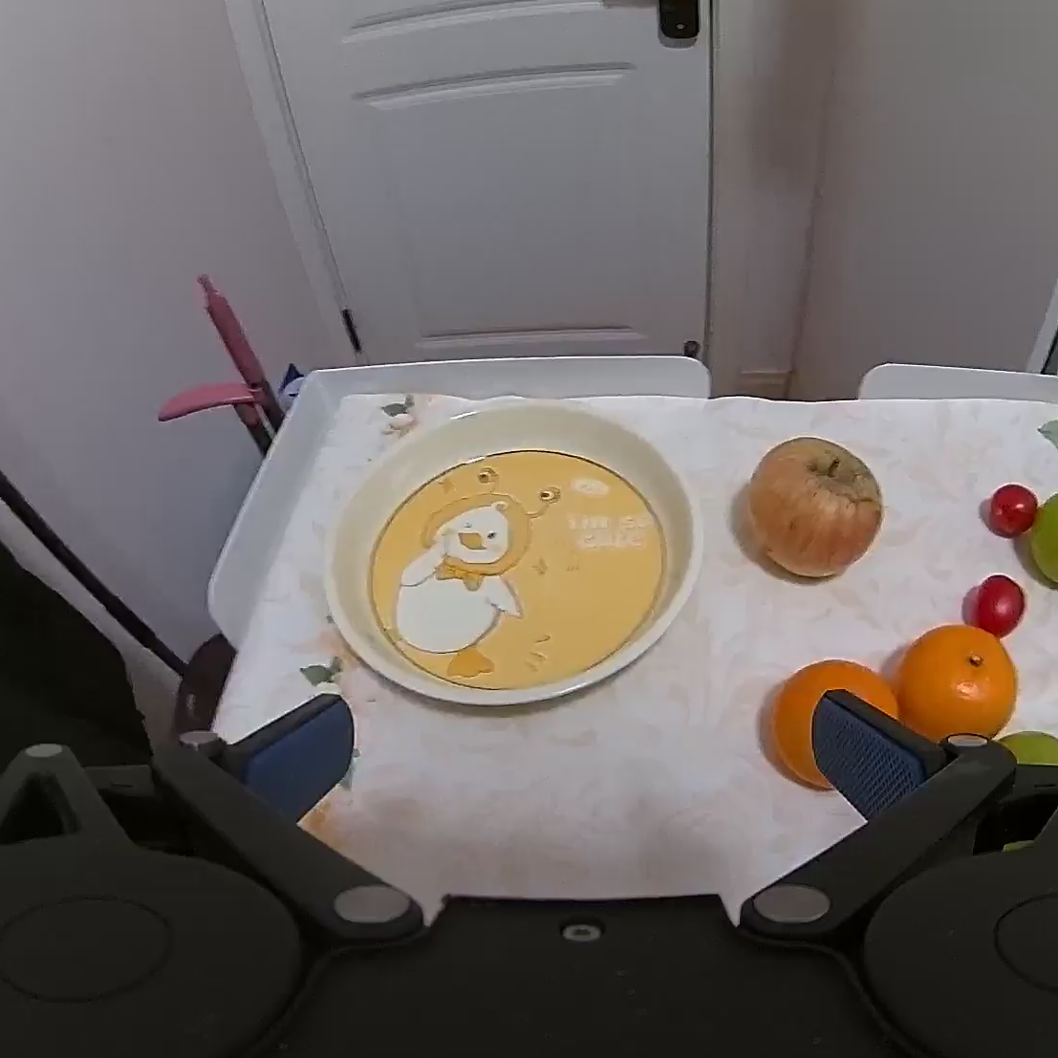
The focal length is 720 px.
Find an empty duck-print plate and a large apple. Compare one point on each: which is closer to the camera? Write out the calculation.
Empty duck-print plate: at (362, 489), depth ~ 39.6 cm
Large apple: at (816, 508), depth ~ 33.2 cm
Compare the depths: 33.2 < 39.6
Answer: large apple
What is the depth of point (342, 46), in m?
0.969
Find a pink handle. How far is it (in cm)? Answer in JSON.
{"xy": [232, 343], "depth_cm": 55.5}
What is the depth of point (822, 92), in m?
1.002
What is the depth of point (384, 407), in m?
0.473
